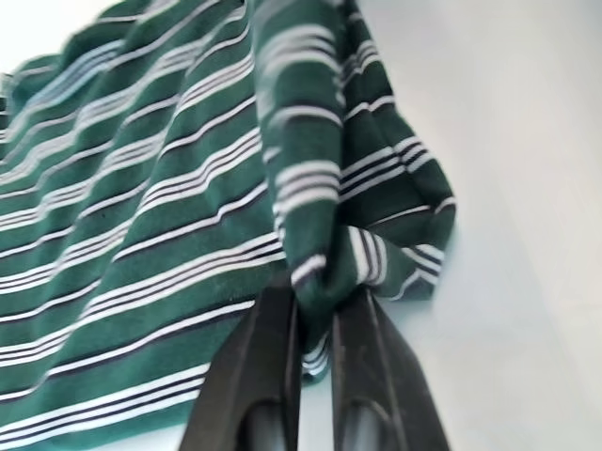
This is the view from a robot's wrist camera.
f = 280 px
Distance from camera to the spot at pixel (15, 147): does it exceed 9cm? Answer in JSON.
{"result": true}
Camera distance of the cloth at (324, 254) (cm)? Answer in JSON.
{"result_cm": 7.3}
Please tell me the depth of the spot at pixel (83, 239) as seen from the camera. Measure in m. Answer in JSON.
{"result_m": 0.161}
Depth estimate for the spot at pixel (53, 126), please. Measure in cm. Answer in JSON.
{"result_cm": 20.5}
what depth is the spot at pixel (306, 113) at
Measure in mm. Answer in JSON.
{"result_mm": 93}
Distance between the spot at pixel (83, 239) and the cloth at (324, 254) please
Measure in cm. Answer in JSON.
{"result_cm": 15.8}
